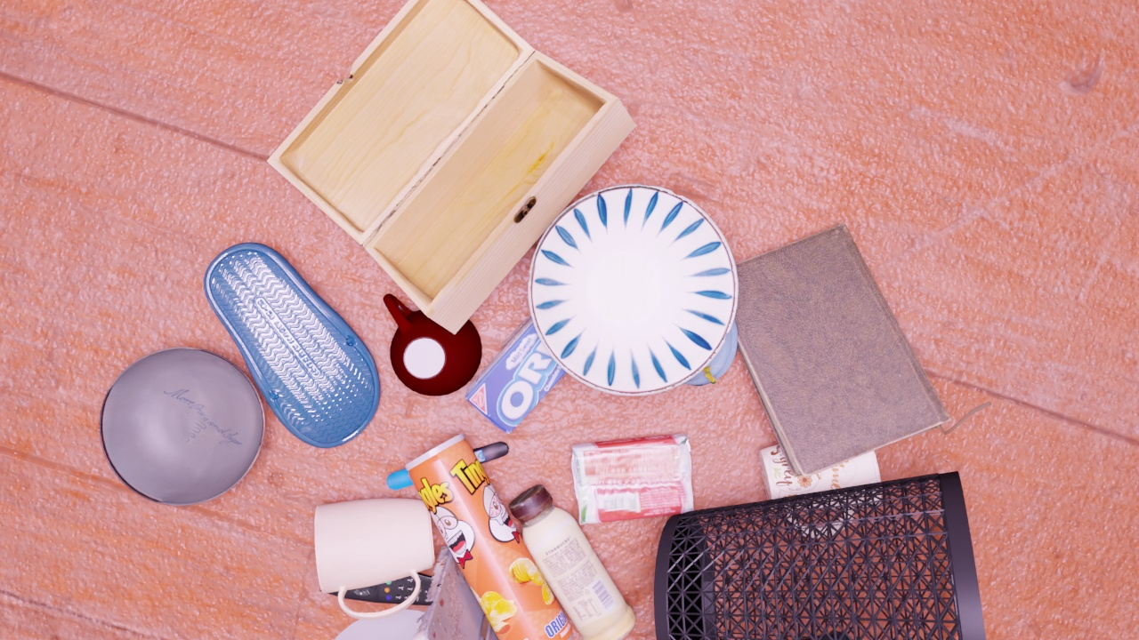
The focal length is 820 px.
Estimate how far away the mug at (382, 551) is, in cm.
76.3
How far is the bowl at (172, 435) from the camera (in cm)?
77.3
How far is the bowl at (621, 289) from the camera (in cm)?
71.2
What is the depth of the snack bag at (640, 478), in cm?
79.5
